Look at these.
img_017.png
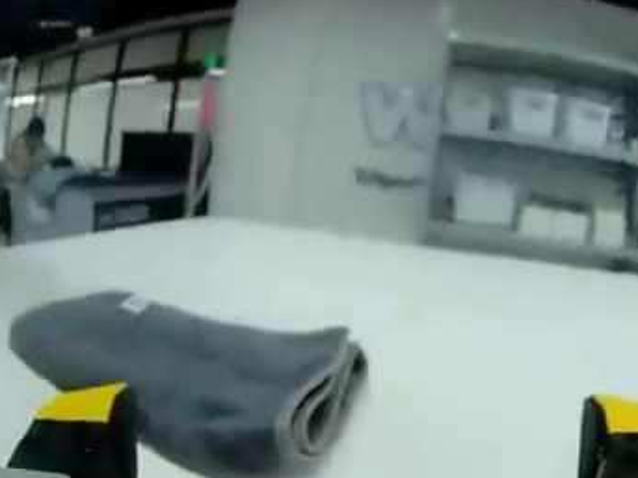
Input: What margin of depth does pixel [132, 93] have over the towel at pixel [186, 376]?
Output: ~3.72 metres
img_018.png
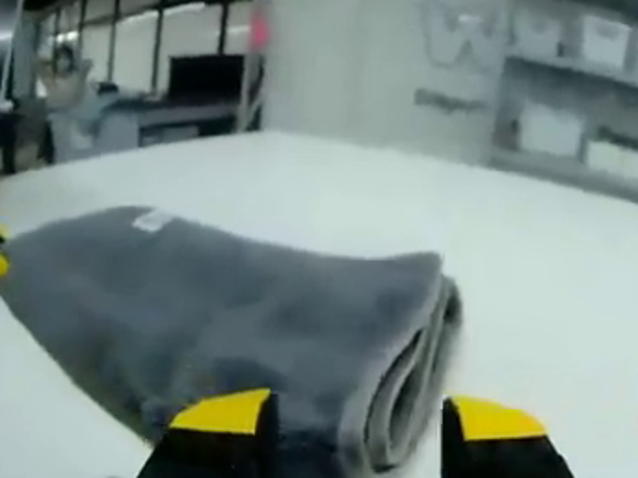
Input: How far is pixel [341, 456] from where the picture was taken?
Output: ~0.11 metres
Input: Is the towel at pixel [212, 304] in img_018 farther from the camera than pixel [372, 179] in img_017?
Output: no
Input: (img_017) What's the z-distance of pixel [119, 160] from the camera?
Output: ~3.92 metres
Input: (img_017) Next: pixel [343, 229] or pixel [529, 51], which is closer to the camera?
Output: pixel [529, 51]
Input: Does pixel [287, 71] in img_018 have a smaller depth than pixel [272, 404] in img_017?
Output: no
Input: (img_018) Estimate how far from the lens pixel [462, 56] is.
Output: ~2.33 metres
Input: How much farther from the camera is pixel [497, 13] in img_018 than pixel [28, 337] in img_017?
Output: 1.82 metres
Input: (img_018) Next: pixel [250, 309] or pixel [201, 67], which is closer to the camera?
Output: pixel [250, 309]
